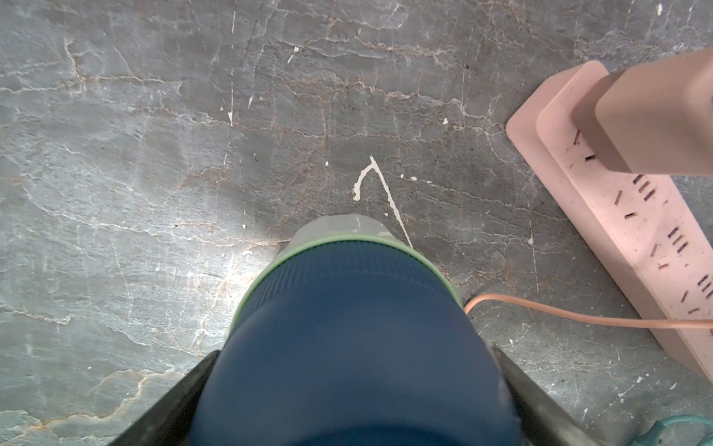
What is the distance between the tan plug block @ (663, 119) and the pink power strip @ (643, 250), measured point to point? Measure in cm. -> 8.9 cm
Please report the distance between the lens and the spot at pixel (561, 106). Measure in cm. -> 13.3 cm
Camera-to-tan plug block @ (663, 119) range? Measure in cm. -> 10.4 cm
